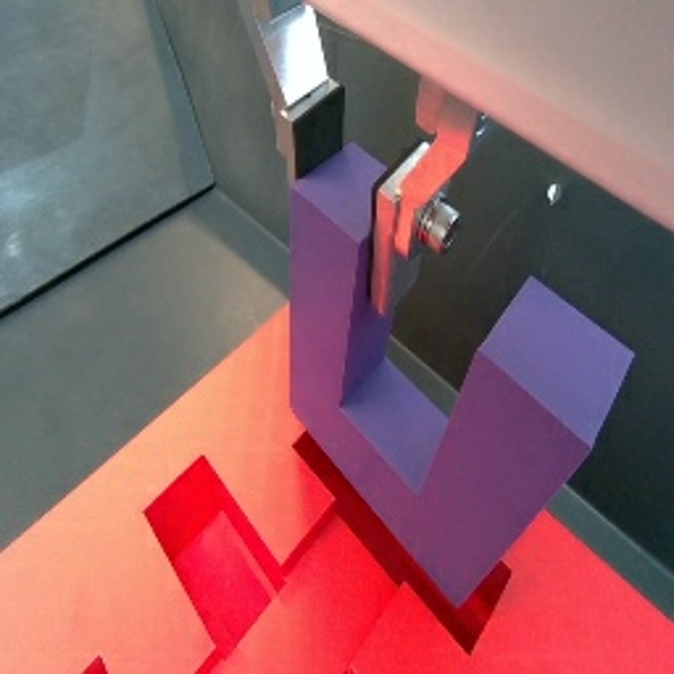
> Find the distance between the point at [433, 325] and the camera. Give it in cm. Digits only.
29.3
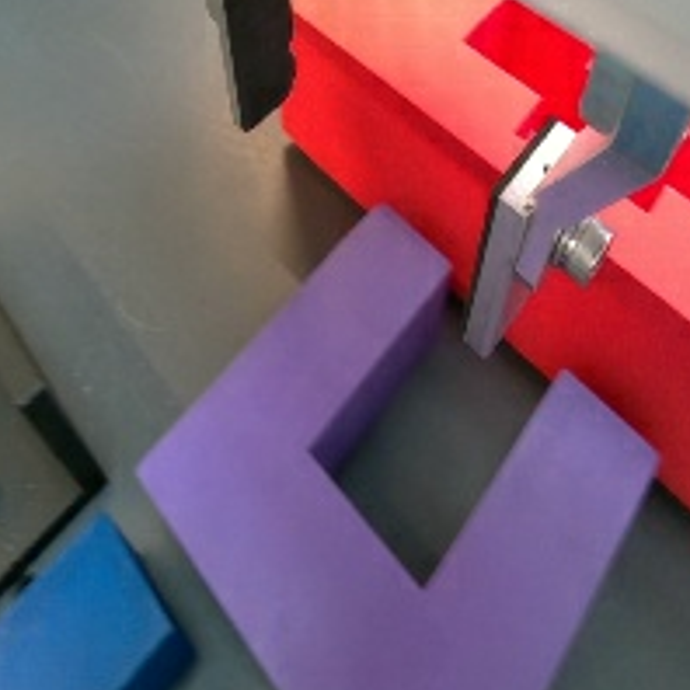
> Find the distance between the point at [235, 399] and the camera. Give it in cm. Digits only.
15.1
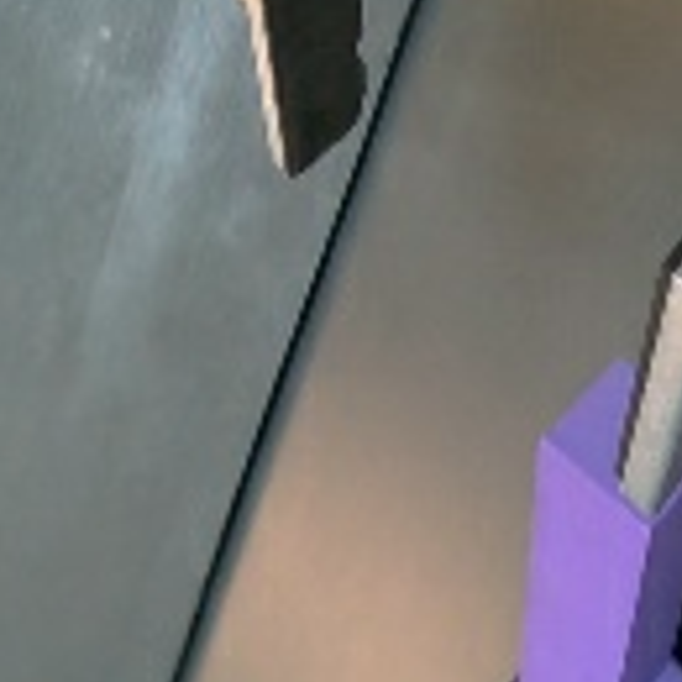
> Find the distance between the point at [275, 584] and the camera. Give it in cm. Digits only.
35.1
